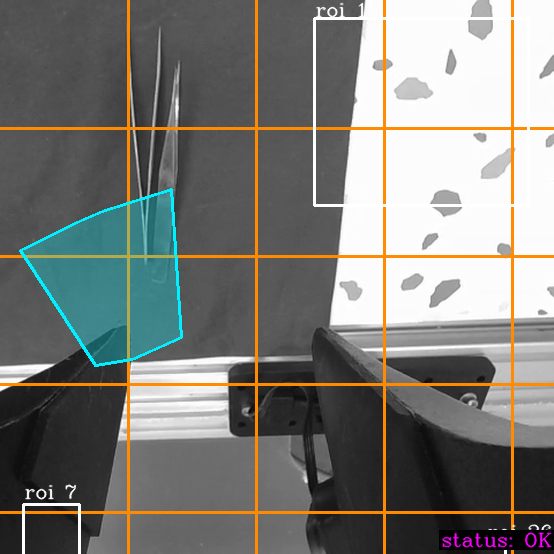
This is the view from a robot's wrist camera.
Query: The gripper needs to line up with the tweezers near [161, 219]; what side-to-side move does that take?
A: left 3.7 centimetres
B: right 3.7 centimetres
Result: A
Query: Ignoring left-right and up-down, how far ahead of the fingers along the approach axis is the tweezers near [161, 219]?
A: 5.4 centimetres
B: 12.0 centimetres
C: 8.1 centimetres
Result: B
